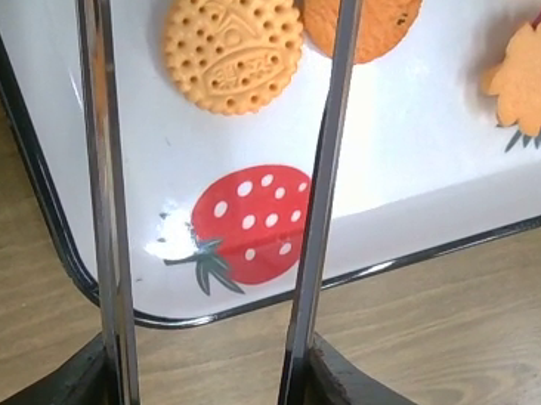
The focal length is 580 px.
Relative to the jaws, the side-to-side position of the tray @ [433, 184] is 9 cm to the right.
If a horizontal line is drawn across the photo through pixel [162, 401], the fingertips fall above it.
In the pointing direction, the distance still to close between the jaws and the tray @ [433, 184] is 10 cm.
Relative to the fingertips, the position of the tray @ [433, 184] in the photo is higher.
